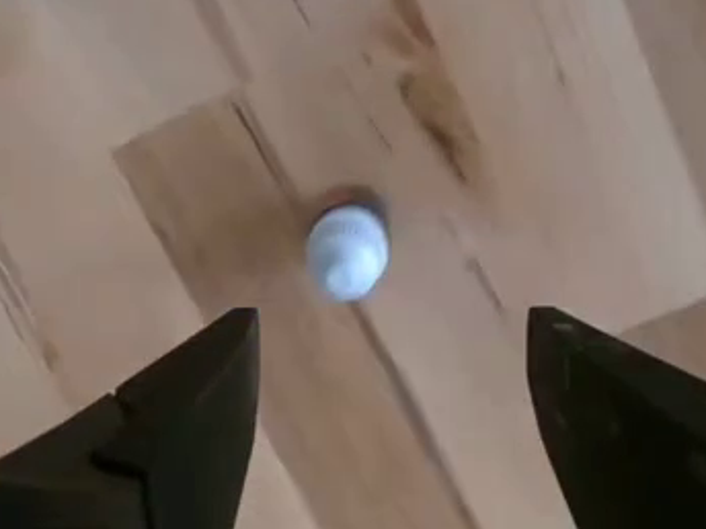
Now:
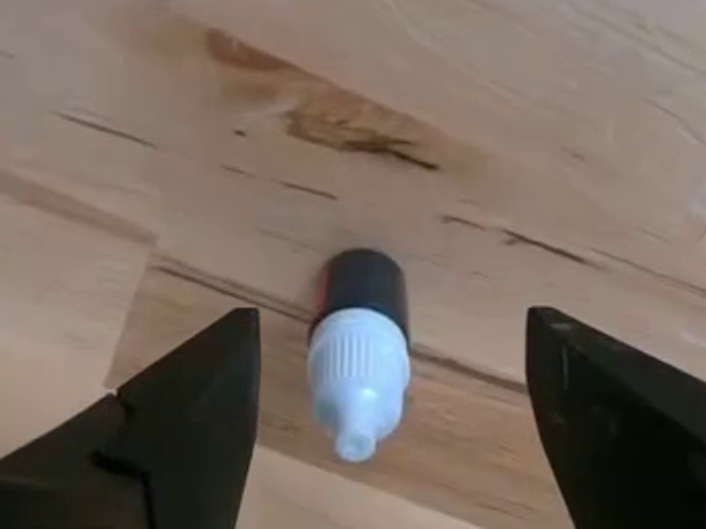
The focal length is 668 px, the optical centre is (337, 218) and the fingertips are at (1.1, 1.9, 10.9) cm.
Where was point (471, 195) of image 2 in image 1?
[469, 213]
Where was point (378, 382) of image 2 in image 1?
[367, 264]
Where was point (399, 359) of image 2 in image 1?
[380, 265]
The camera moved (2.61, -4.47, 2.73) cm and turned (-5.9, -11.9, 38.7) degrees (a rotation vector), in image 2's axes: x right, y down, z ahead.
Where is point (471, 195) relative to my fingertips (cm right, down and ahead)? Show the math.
In image 1: (469, 213)
Lens distortion: small
Corrected for the turn = (469, 213) rotated by (5.9, 11.9, -38.7) degrees = (555, 11)
Shift in y = 11 - 195 = -184 px
Pixels from centre = 11 - 218 = -207 px
Depth = (focal length · move down - pixels from centre · move ahead) / shift = (668 · (-4.47) - (-207) · 2.73) / (-184) = (-2985.96 - (-565.11)) / (-184) = -2420.85 / (-184) = 13.2 cm
Right of the camera = (x - centre x) · depth / focal length = (471 - 337) · 13.2 / 668 = 2.6 cm
Down from the camera = (y - centre y) · depth / focal length = (195 - 218) · 13.2 / 668 = -0.5 cm
From the fingertips = (right, down, depth) - fingertips = (2.6, -0.5, 13.2) - (1.1, 1.9, 10.9) = (1.5, -2.4, 2.3) cm
Is that point where the fingertips would close? no
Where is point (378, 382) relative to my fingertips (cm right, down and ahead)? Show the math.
In image 1: (367, 264)
Lens distortion: small
Corrected for the turn = (367, 264) rotated by (5.9, 11.9, -38.7) degrees = (499, 124)
Shift in y = 124 - 382 = -258 px
Pixels from centre = 124 - 218 = -94 px
Depth = (focal length · move down - pixels from centre · move ahead) / shift = (668 · (-4.47) - (-94) · 2.73) / (-258) = (-2985.96 - (-256.62)) / (-258) = -2729.34 / (-258) = 10.6 cm
Right of the camera = (x - centre x) · depth / focal length = (378 - 337) · 10.6 / 668 = 0.7 cm
Down from the camera = (y - centre y) · depth / focal length = (382 - 218) · 10.6 / 668 = 2.6 cm
From the fingertips = (right, down, depth) - fingertips = (0.7, 2.6, 10.6) - (1.1, 1.9, 10.9) = (-0.4, 0.7, -0.3) cm
Is that point where the fingertips would close? yes
